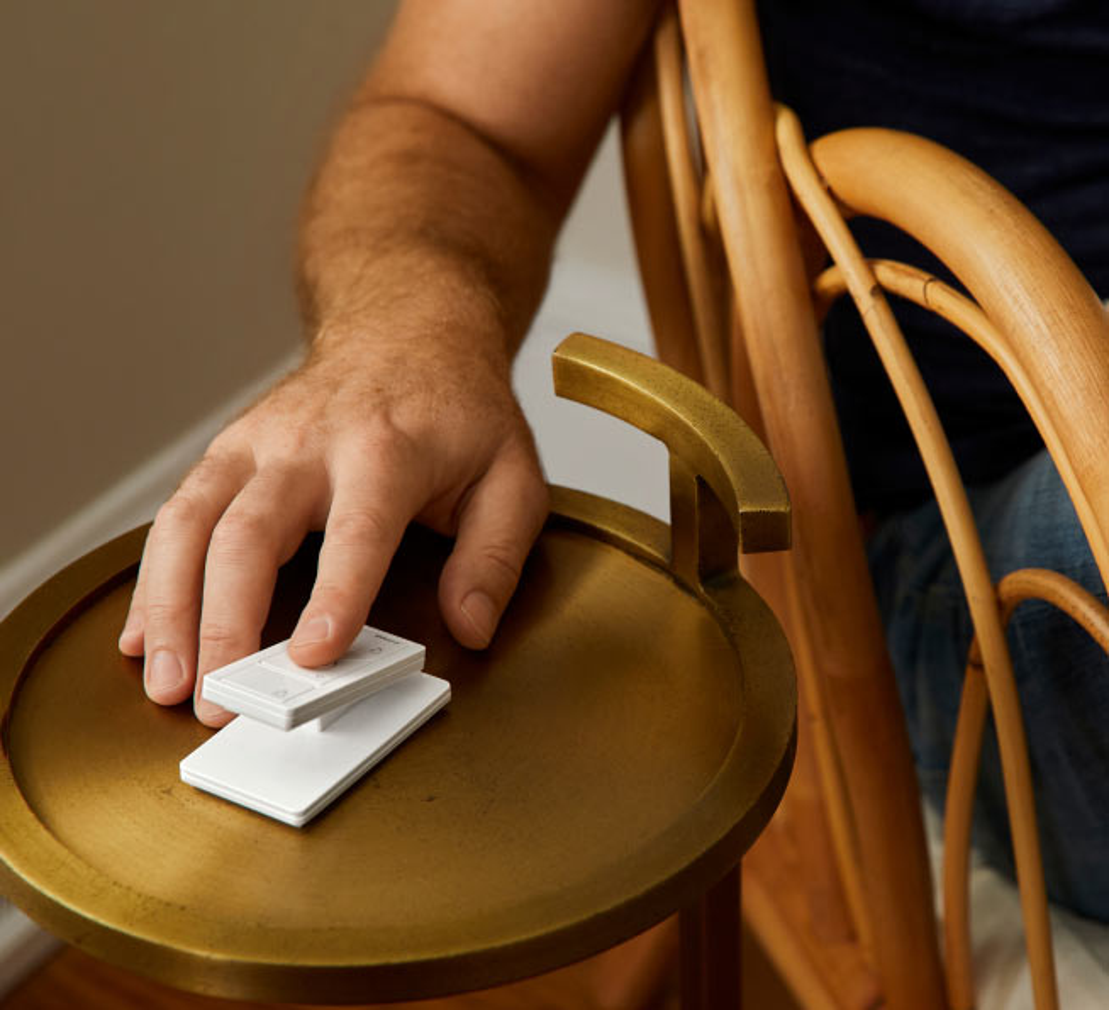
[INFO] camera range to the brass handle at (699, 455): 61.2 cm
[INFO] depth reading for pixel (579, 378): 64.4 cm
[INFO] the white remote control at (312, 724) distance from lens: 58.2 cm
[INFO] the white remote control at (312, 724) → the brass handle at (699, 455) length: 13.5 cm
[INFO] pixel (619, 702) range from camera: 60.3 cm
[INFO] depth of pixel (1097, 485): 56.2 cm
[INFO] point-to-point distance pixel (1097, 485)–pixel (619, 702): 14.6 cm
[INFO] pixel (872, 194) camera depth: 66.9 cm
